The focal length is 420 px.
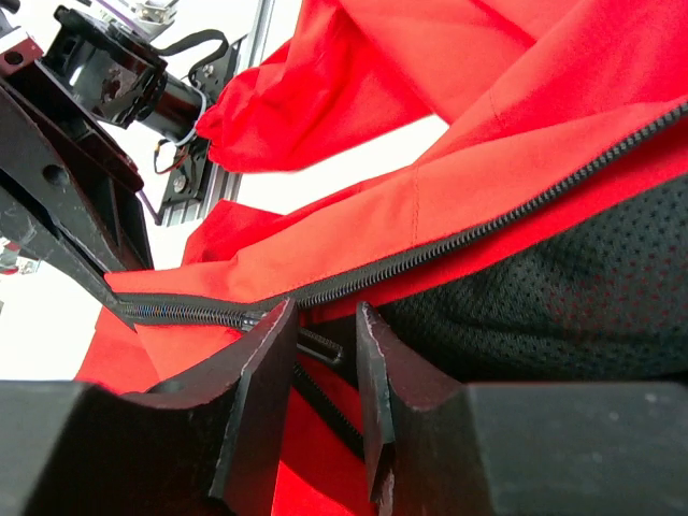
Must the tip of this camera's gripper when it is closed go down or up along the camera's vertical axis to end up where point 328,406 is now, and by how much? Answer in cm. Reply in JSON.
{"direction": "down", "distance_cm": 3.3}

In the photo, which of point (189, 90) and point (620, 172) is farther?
point (189, 90)

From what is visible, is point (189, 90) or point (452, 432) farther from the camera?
point (189, 90)

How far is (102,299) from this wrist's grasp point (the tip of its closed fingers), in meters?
0.11

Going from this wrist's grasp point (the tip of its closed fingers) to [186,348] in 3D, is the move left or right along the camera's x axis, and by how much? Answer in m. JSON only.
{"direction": "left", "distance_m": 0.057}

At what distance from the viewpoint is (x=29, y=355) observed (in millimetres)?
623

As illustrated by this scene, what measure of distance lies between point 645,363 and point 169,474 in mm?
109

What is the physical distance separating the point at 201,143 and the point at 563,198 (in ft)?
1.38

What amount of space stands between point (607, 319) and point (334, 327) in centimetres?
8.7

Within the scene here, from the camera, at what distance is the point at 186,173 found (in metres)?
0.46

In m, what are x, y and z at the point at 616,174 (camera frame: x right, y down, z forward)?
(0.071, -0.023, 0.108)

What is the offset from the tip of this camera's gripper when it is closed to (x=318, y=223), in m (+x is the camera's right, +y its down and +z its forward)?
(-0.003, -0.032, 0.004)

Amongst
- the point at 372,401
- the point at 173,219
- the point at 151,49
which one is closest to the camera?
the point at 372,401

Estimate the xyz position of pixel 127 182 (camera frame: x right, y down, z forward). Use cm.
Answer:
(-12.1, -4.6, 23.3)

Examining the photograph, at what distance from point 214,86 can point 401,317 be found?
43.7 centimetres

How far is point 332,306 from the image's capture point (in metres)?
0.15

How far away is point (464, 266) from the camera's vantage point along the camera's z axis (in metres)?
0.13

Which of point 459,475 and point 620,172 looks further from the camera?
point 620,172

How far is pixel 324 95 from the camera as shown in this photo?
0.32m

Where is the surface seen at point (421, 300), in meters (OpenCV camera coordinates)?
(0.026, 0.012, 0.139)

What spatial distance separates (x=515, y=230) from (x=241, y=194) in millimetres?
314

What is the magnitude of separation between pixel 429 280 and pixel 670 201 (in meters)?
0.07

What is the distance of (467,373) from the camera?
5.21 inches

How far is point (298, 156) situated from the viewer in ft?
1.14

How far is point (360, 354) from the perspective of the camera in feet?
0.40

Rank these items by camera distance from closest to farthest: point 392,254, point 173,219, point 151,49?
1. point 392,254
2. point 151,49
3. point 173,219

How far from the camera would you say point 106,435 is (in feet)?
0.12
